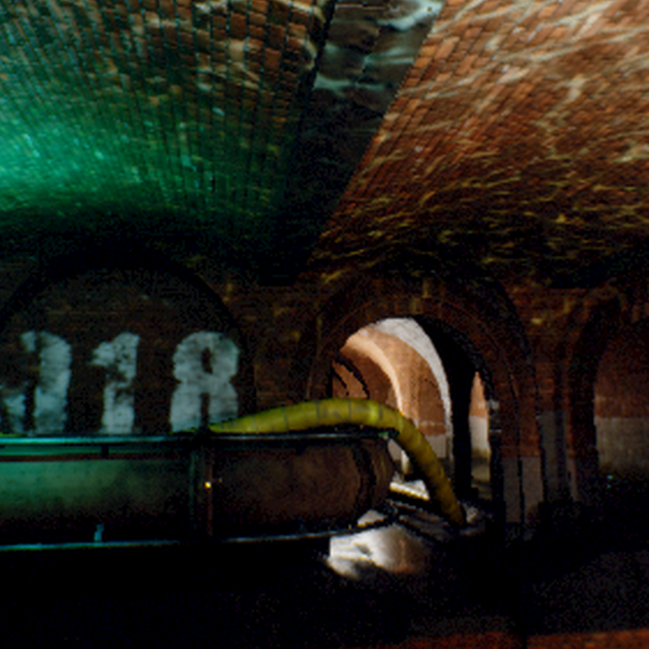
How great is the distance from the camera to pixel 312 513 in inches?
355

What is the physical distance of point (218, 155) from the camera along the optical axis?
6.80 m

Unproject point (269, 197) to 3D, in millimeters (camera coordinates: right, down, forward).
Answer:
(-580, -1384, 7725)

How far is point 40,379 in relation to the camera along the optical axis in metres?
12.5

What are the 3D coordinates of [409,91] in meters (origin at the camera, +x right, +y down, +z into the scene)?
(0.62, -1.71, 5.16)

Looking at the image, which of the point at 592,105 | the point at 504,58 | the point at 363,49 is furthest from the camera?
the point at 592,105

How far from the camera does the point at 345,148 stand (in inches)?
229

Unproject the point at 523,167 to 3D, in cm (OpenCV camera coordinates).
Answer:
(214, -172, 774)

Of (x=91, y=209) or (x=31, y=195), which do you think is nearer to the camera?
(x=31, y=195)

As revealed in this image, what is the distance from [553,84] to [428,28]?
6.89 ft

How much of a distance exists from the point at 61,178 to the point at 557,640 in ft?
29.5

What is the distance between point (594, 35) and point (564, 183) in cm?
358

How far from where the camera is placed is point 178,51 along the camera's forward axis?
488cm

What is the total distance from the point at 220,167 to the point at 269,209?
3.73 feet

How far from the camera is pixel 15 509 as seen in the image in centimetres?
834

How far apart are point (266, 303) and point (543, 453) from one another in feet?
18.2

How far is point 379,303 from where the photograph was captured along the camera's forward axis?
1344cm

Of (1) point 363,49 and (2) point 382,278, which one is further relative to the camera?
(2) point 382,278

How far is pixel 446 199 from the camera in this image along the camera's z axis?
885 centimetres

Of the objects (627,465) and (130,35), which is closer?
(130,35)

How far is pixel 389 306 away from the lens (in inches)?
530

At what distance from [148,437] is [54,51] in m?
4.59

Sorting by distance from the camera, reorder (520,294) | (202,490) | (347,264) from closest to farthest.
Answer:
(202,490) → (347,264) → (520,294)
